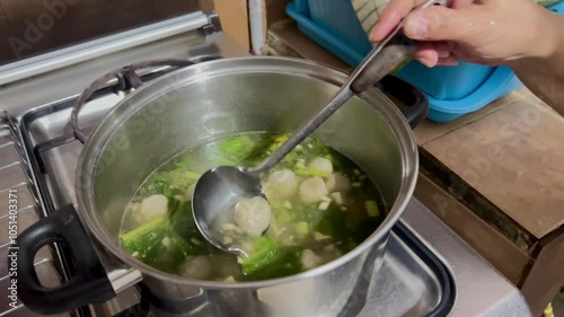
the meatball at (253, 216) width across - 2.9 centimeters
distance camera to the meatball at (253, 216) - 61.4 centimeters
